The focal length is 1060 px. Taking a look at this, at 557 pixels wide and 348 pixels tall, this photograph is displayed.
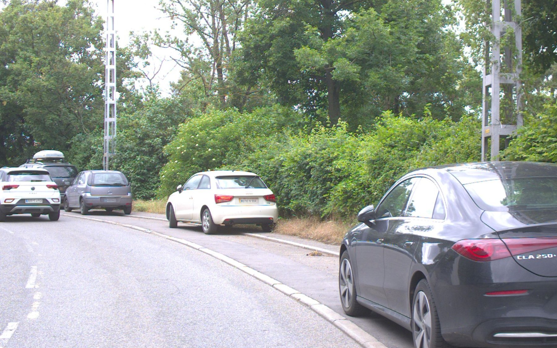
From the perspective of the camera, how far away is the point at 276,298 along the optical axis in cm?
1231

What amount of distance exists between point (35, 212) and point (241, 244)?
11.2 metres

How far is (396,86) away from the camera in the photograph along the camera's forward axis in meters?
28.5

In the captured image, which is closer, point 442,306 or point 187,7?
point 442,306

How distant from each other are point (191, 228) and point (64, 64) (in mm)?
18120

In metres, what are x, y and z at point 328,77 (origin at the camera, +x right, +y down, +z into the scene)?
(1.51, -2.94, 32.33)

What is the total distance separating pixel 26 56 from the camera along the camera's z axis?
42924 millimetres

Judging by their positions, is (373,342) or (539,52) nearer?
(373,342)

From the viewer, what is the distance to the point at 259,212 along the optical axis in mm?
23811

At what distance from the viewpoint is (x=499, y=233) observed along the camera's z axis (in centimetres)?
691

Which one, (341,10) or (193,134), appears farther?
(193,134)

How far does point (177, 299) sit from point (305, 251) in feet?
22.3

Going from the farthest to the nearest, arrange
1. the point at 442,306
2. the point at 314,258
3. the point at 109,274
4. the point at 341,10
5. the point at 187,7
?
the point at 187,7 > the point at 341,10 > the point at 314,258 > the point at 109,274 > the point at 442,306

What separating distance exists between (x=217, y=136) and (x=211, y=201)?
1114cm

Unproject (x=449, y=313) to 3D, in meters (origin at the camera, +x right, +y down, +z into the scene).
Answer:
(1.14, 0.92, 7.06)

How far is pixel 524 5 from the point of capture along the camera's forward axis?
13.5 m

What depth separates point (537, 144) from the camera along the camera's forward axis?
12.3 metres

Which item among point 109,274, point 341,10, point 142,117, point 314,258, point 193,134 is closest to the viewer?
point 109,274

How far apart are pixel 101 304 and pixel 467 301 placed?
5.94 metres

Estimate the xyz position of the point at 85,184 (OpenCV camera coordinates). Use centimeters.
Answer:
(-633, 35, 3481)

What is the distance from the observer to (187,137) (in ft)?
117

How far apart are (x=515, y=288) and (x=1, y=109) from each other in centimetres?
4282

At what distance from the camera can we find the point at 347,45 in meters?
29.1
